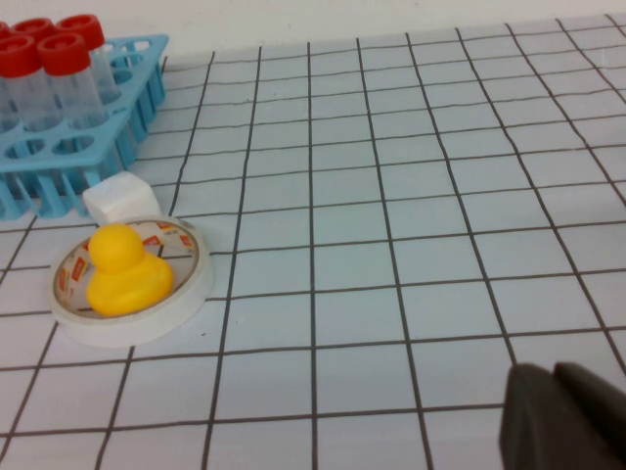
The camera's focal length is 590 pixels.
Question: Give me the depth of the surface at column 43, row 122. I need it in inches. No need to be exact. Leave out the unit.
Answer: 15

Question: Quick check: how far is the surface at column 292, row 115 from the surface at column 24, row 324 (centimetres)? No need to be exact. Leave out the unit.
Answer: 25

